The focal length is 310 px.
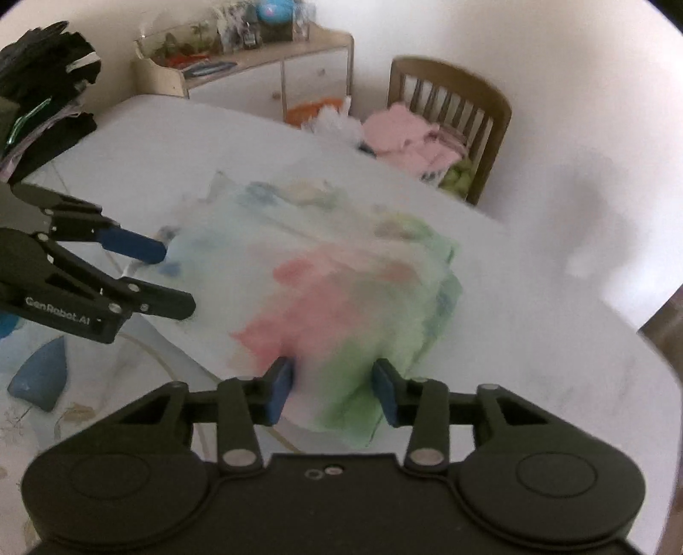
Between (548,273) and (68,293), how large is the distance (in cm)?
35.1

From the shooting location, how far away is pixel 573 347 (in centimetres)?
20.5

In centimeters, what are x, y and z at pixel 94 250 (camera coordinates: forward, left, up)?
(26.6, 25.7, 4.3)

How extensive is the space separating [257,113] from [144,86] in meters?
0.346

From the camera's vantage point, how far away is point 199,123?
44.1 cm

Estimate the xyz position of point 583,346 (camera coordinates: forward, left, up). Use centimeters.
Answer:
(20.5, -21.2, -4.8)

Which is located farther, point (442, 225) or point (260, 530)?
point (442, 225)

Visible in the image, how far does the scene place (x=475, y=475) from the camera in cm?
4.9

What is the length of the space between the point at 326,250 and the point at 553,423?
163 mm

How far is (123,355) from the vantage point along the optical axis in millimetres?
199

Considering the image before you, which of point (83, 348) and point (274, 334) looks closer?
point (274, 334)

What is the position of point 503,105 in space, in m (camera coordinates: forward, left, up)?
(0.546, -0.378, 0.412)

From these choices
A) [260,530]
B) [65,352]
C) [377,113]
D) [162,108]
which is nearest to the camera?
[260,530]

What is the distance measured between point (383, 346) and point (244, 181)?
25.6 centimetres

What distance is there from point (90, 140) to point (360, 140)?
59.7 centimetres

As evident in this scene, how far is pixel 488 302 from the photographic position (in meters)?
0.232

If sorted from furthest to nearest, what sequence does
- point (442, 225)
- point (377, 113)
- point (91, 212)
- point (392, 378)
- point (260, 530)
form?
point (377, 113)
point (442, 225)
point (91, 212)
point (392, 378)
point (260, 530)

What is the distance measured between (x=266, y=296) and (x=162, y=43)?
891 mm

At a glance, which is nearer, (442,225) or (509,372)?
(509,372)

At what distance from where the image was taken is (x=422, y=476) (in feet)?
0.168

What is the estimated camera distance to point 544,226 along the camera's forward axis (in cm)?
80.5

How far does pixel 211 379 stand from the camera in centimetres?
19.3

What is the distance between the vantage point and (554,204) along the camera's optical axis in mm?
741
